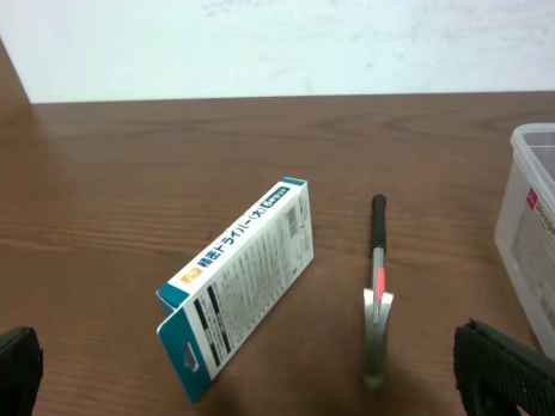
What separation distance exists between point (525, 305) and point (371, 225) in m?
0.132

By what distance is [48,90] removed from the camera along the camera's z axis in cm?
65.5

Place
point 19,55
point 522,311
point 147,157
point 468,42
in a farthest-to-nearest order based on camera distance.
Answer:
1. point 19,55
2. point 468,42
3. point 147,157
4. point 522,311

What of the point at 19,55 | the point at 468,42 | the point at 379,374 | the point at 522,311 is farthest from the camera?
the point at 19,55

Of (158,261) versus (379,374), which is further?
(158,261)

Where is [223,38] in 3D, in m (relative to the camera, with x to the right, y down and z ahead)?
(-0.081, -0.250, 0.568)

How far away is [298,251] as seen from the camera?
0.301 metres

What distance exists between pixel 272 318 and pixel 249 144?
0.268 meters

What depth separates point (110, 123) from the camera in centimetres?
57.9

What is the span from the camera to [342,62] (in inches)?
22.43

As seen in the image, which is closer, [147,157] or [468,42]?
[147,157]

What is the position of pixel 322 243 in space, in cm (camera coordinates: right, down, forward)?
(3.9, 3.1, 34.7)

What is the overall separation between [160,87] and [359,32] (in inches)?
12.64

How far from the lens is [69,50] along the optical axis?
60.6 cm

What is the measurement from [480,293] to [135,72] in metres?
0.575

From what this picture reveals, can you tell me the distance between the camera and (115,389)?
250 mm

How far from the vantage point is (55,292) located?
32.0 centimetres

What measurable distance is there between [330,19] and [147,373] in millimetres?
490

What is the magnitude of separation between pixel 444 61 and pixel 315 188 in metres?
0.302

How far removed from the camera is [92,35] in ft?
1.924

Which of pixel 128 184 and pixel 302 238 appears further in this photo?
pixel 128 184

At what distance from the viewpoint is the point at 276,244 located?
27.2 cm

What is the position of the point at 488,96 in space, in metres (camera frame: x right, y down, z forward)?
(0.299, -0.159, 0.560)
